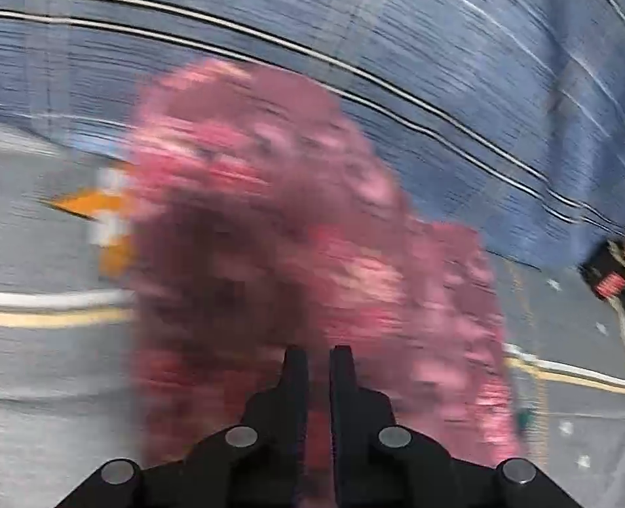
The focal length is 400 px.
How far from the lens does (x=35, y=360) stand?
15.7cm

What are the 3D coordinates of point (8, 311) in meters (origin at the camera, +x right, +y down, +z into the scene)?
(-0.155, 0.028, 0.159)

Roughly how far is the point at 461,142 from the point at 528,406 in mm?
215

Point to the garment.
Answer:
[287,245]

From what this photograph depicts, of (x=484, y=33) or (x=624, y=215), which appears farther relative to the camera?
(x=624, y=215)

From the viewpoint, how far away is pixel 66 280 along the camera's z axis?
7.04 inches

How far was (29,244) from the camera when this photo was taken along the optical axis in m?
0.177

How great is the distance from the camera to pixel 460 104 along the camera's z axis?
0.793 ft

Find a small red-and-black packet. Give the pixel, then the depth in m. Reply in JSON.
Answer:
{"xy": [608, 278], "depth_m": 0.391}

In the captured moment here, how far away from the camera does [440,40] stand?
209 mm

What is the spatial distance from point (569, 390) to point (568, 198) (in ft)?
0.603

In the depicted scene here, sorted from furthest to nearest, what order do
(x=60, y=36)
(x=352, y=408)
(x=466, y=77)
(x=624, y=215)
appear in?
1. (x=624, y=215)
2. (x=466, y=77)
3. (x=60, y=36)
4. (x=352, y=408)

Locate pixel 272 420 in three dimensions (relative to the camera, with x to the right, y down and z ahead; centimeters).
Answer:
(-0.9, 3.5, 7.9)

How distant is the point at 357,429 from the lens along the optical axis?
0.078 meters

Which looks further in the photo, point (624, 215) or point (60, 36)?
point (624, 215)

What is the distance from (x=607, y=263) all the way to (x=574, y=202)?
5.56 inches

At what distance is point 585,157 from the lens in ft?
0.938

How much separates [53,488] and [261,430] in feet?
0.465

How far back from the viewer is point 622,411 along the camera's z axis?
0.329 meters
